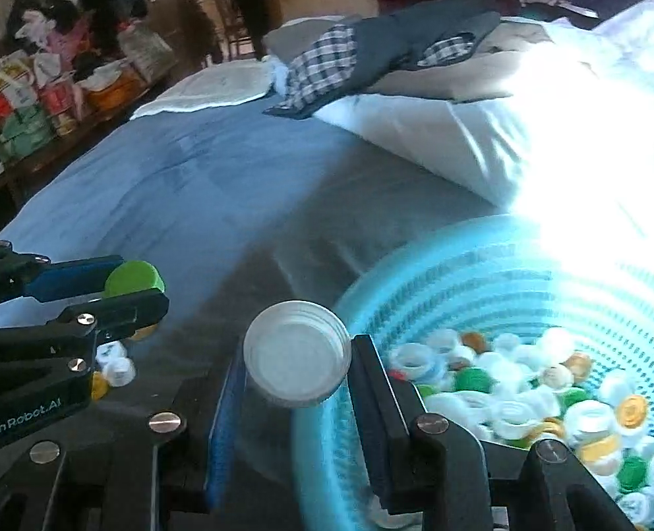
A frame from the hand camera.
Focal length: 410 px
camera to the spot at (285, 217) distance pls Looks like 54.9cm.
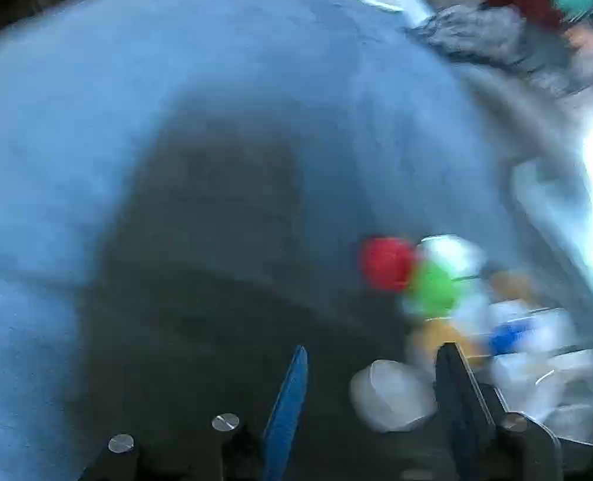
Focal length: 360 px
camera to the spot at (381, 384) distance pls Looks like 14.0cm.
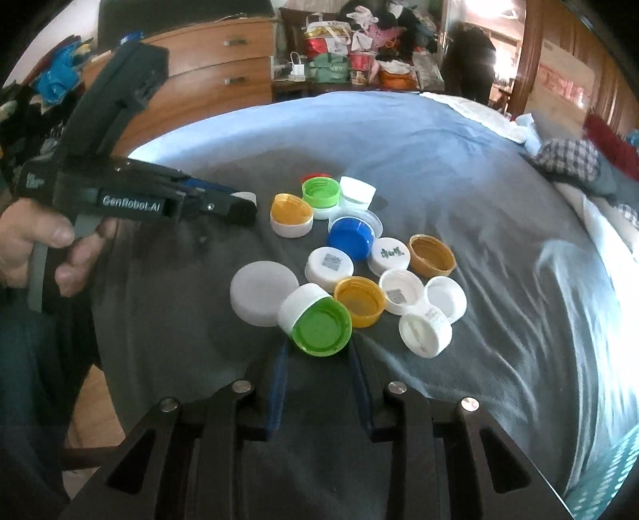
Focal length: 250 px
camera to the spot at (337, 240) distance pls Looks like 15.7cm.
